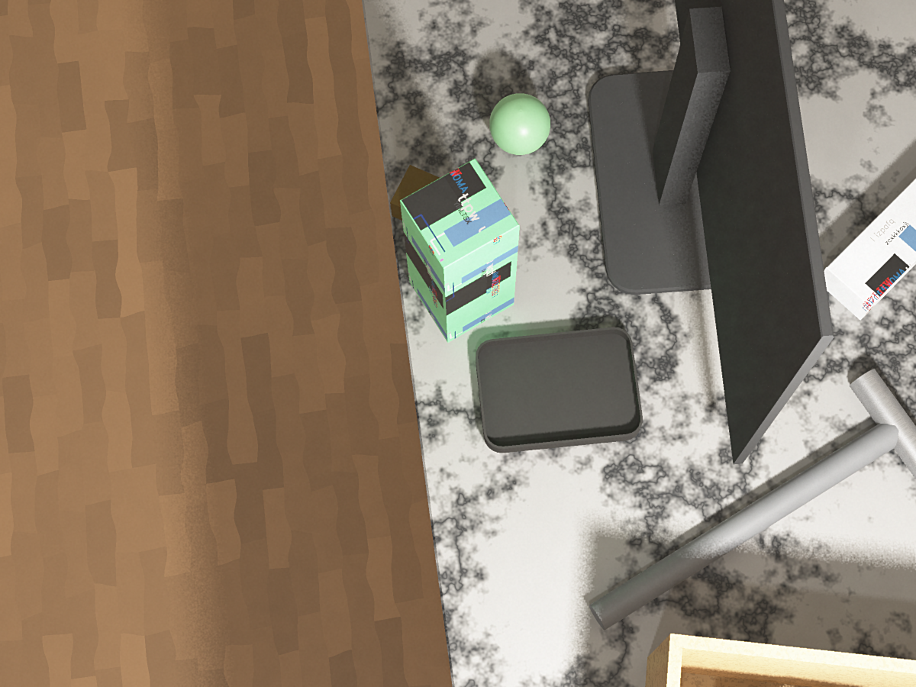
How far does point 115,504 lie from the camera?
222.5 cm

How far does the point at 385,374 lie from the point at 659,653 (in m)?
1.05

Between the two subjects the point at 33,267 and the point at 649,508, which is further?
the point at 33,267

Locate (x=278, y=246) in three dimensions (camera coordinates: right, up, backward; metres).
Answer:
(-0.261, 0.142, -2.334)

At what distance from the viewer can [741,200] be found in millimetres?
1228

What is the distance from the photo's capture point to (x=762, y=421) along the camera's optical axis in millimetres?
1208

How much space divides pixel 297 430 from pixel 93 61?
0.66 metres

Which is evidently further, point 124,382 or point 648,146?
point 124,382

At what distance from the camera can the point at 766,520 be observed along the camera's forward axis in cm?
138.5

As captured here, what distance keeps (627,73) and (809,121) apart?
0.585 ft

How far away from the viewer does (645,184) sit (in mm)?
1492

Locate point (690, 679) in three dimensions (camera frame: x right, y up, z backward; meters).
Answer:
(0.198, -0.286, -1.366)

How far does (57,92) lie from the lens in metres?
2.41

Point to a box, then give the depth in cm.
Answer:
(460, 249), 127.2 cm

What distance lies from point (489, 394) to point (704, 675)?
30.8 cm

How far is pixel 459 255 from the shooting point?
1.27 meters

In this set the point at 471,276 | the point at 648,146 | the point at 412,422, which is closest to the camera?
the point at 471,276

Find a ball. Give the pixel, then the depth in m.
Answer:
[520,124], 1.463 m

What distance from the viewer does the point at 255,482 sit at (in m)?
2.23
